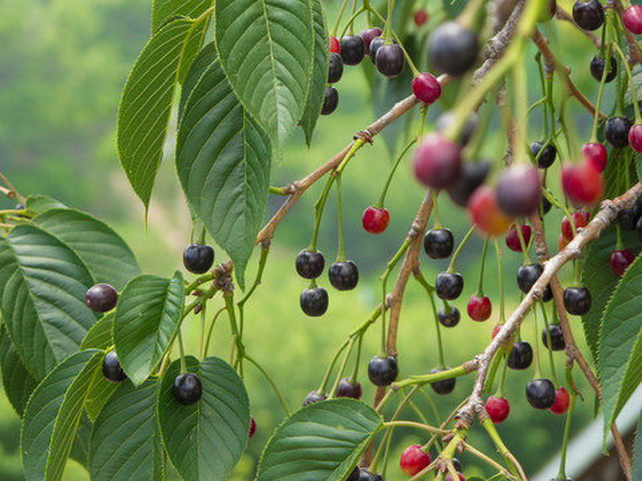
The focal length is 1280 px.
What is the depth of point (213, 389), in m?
0.527
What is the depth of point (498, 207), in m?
0.260
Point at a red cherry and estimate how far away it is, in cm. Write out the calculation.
Position in the image: (438, 162)
Edge pixels: (435, 187), (439, 135)
Size in the image = sqrt((439 - 435)^2 + (187 - 135)^2) = 52 px
Actual size: about 1.1 cm
Depth = focal length * actual size / size in the image = 1280 * 1.1 / 52 = 27.1 cm
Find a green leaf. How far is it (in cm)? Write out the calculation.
Position in the image: (225, 166)
Edge pixels: (211, 64), (244, 283)
Size in the image = sqrt((244 - 211)^2 + (283 - 64)^2) = 221 px
Actual size: about 8.2 cm
Depth = focal length * actual size / size in the image = 1280 * 8.2 / 221 = 47.5 cm
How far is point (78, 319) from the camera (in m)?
0.605
